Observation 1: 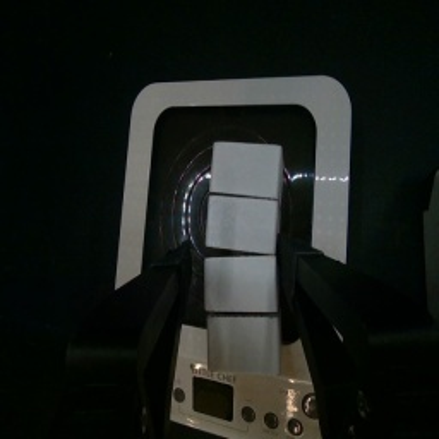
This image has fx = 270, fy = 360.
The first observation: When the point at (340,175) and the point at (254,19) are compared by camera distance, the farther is the point at (254,19).
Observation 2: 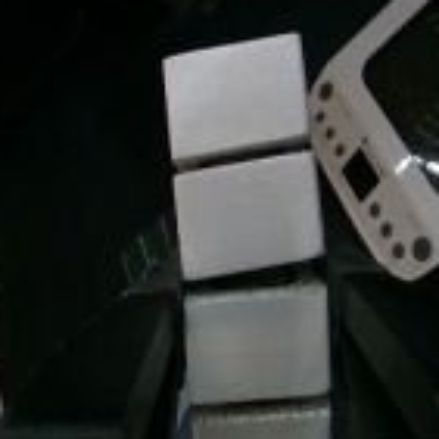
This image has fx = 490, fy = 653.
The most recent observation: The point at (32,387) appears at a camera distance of 80 mm.
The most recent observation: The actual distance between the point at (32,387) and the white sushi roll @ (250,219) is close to 55 mm.
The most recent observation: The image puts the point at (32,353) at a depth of 492 mm.
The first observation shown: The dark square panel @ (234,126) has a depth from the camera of 188 mm.
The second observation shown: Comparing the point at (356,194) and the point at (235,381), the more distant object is the point at (356,194).
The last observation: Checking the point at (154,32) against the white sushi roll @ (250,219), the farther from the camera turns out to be the point at (154,32).
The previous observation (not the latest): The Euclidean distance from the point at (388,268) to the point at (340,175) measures 53 mm.
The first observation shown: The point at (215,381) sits 170 mm from the camera.
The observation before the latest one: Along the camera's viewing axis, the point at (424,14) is 168 mm out.
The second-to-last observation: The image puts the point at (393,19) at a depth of 173 mm.
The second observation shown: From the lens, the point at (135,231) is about 475 mm away.
